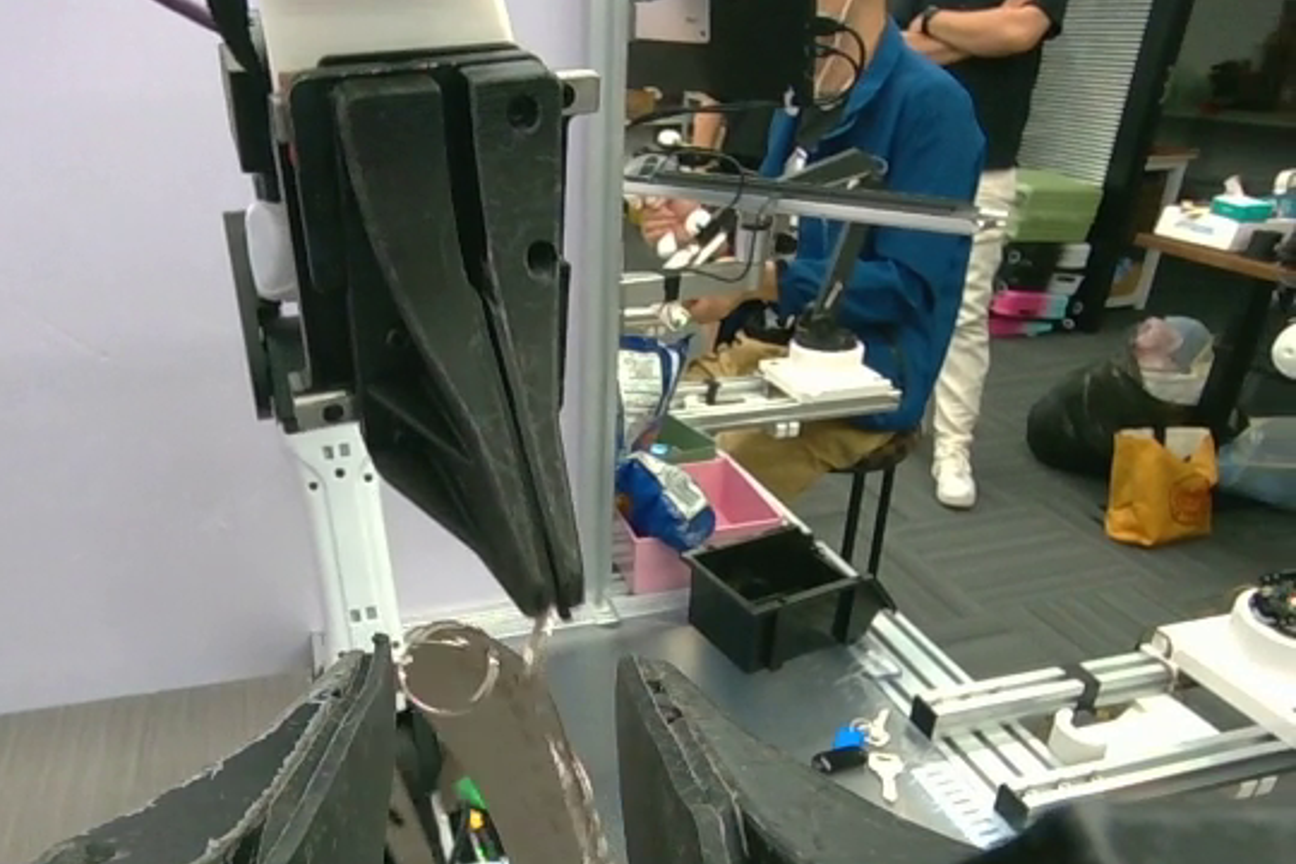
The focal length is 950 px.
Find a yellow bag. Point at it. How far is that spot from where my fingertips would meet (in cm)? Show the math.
Where the fingertips would meet: at (508, 670), depth ≈ 14.9 cm
Yellow bag: at (1160, 478), depth ≈ 270.0 cm
Forward = object depth − fingertip depth = 270.0 − 14.9 = 255.1 cm
Right of the fingertips ≈ 182.8 cm
Down from the fingertips ≈ -23.8 cm
Straight-line distance = √(forward² + right² + down²) = √(255.1² + 182.8² + (-23.8)²) = 314.7 cm
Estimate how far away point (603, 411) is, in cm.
89.7
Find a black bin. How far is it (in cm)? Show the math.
Position in the image: (754, 615)
Opposite edges: (690, 623), (861, 576)
Size in the image = √((861 − 690)² + (623 − 576)²) = 177 px
Physical size ≈ 16.9 cm
Distance from the camera = focal length × physical size / size in the image = 950 × 16.9 / 177 = 90.7 cm
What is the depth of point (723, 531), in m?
0.989
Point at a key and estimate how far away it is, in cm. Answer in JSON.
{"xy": [889, 766], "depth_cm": 77.3}
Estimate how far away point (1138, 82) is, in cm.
401.5
